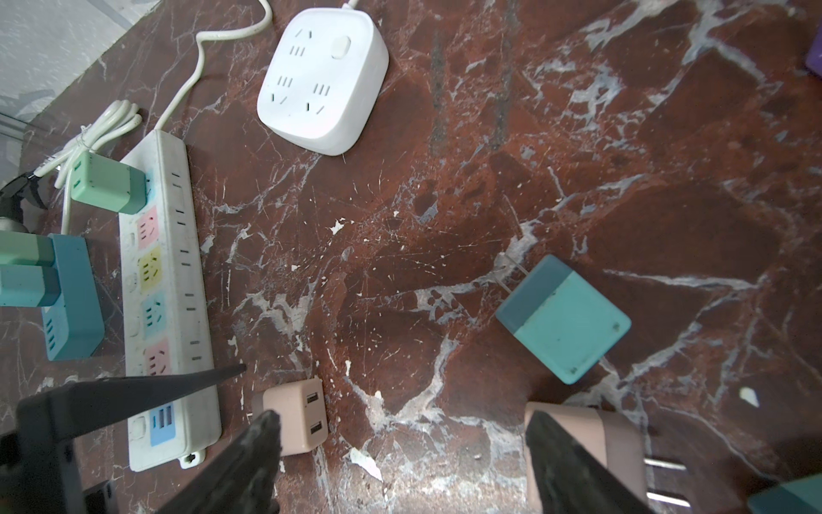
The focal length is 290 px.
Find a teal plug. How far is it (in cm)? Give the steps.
Position in the image: (562, 318)
Edges: (531, 352), (592, 286)
Span in the image = sqrt((592 - 531)**2 + (352 - 286)**2) = 90 px
True span ~ 4.0 cm
Depth = focal length * true span / span in the image = 290 * 4.0 / 90 = 12.9 cm
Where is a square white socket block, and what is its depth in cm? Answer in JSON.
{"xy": [323, 75], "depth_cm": 21.9}
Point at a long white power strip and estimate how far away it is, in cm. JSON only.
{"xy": [164, 289], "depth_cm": 26.2}
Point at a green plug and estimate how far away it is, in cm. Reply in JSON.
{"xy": [106, 182], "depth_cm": 26.8}
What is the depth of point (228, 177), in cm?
29.6
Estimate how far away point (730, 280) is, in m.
0.135
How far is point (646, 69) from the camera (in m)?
0.162
